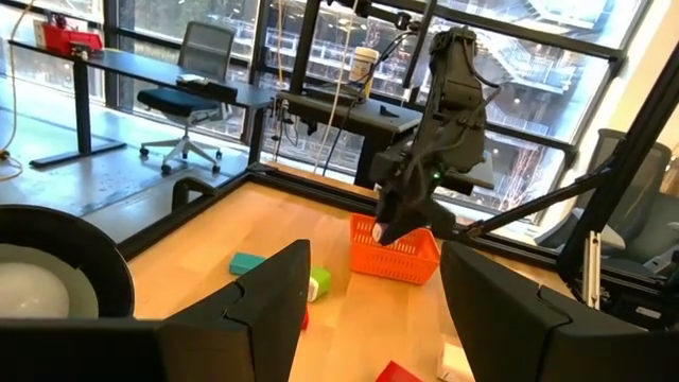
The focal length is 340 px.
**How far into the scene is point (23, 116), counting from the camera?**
I'd say 123.3 inches.

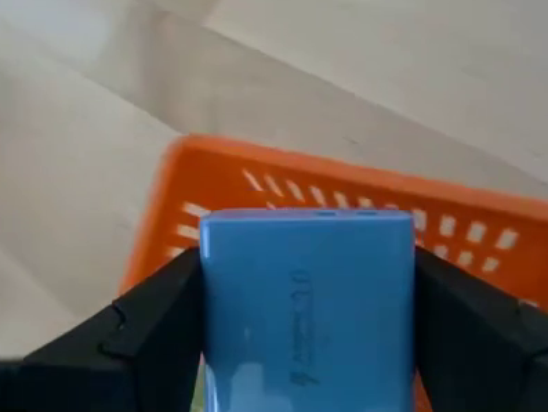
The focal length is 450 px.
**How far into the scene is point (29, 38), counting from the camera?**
I'd say 9.5 inches.

